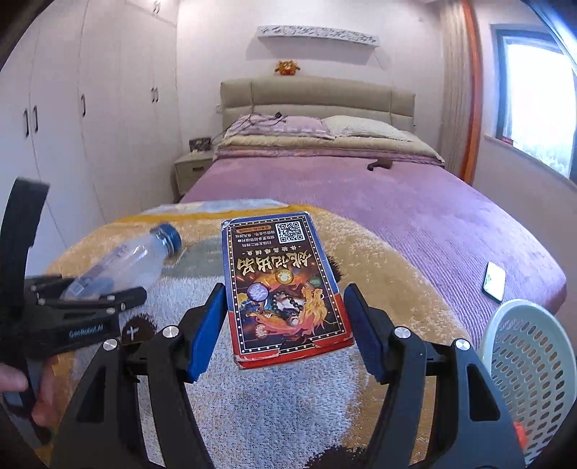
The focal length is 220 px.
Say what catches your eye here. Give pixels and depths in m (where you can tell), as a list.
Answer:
- bed (415, 209): 0.775 m
- perforated basket (534, 364)
- printed box (285, 285): 0.113 m

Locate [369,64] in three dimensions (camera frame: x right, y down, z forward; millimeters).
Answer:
(833, -1744, 1674)

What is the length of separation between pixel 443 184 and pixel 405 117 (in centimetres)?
120.1

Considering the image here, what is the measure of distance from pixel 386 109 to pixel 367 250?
2179 mm

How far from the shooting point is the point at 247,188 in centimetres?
92.5

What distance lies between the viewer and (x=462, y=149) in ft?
5.28

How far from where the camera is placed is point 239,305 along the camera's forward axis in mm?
105

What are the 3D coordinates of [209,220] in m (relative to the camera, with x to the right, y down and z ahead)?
(-0.113, -0.021, 0.308)

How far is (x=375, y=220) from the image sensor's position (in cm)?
69.6

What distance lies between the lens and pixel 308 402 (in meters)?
0.12

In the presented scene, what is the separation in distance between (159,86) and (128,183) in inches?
38.86

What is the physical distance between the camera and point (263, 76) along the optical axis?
1700mm

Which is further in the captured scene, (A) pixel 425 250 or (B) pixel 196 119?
(B) pixel 196 119

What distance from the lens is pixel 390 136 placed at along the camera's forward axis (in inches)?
57.95

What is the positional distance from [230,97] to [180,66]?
2.520 feet

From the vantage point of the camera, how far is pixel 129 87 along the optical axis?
1.01 m

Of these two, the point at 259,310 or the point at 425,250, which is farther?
the point at 425,250

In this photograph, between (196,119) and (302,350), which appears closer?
(302,350)
